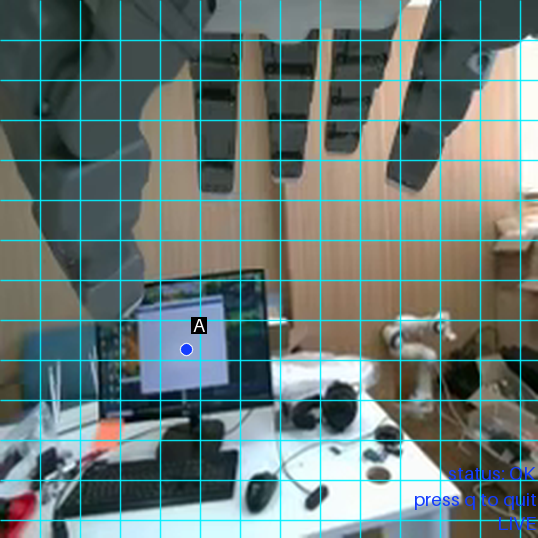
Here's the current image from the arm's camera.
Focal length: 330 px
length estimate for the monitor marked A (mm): 535
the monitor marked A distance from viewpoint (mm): 1024
